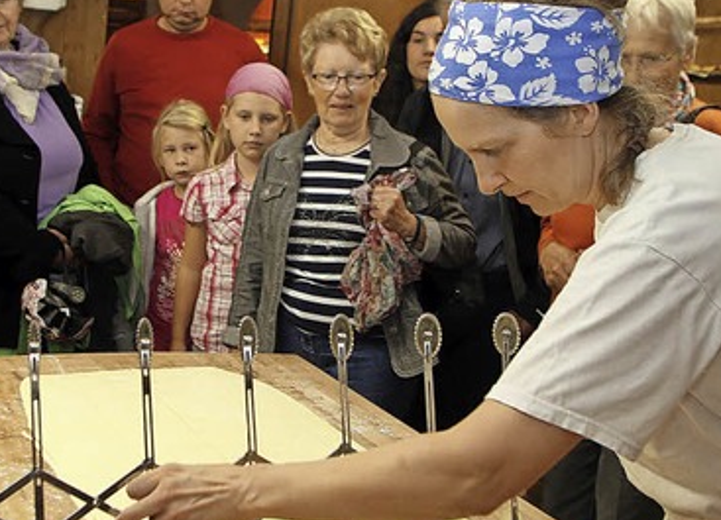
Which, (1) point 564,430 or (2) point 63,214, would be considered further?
(2) point 63,214

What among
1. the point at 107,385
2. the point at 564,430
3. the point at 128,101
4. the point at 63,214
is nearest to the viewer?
the point at 564,430

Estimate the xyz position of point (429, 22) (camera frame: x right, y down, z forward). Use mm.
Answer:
(205, -716, 3236)

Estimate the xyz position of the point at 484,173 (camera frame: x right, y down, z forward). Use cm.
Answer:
(15, -11, 134)

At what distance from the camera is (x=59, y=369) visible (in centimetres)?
226

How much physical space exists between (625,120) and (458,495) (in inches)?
19.0

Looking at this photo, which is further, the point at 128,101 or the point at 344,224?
the point at 128,101

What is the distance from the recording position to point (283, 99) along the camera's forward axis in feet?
9.44

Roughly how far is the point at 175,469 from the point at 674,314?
0.58 metres

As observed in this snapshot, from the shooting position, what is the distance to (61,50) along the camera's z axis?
4598mm

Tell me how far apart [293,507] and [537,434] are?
29 cm

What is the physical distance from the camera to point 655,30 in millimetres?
2358

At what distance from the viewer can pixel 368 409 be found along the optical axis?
2.16m

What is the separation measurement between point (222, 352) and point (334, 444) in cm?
87

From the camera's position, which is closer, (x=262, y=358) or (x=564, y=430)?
(x=564, y=430)

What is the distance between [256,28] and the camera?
5477 mm

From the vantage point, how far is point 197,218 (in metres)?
2.79

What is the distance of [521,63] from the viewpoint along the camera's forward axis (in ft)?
4.03

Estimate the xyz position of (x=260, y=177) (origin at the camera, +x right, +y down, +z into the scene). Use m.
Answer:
(-0.25, -0.20, 2.62)

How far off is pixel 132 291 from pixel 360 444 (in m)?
1.23

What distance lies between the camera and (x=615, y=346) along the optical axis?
1.12 m

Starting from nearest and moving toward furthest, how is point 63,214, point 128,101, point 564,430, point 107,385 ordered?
point 564,430 → point 107,385 → point 63,214 → point 128,101

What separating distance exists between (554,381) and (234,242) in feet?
5.65
